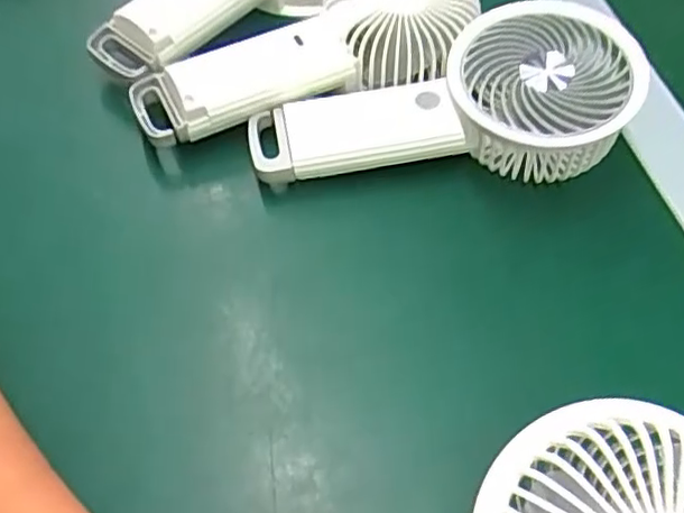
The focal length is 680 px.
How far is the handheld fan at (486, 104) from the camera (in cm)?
33.5
